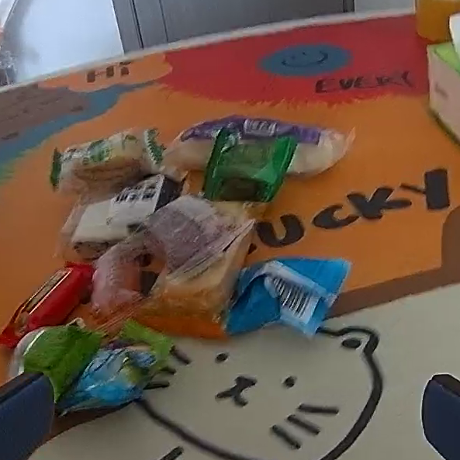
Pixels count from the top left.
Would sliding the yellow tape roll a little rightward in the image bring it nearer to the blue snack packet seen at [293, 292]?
no
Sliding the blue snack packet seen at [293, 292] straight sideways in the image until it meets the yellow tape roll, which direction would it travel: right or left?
right
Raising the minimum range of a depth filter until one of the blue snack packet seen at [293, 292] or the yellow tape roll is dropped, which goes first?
the blue snack packet
